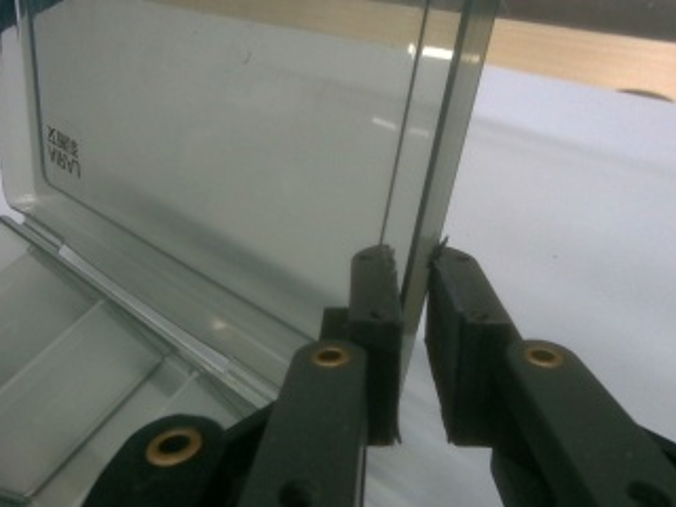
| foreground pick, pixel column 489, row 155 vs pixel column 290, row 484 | pixel column 290, row 484 |
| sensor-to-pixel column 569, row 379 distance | 0.062 m |
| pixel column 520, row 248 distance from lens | 0.184 m |
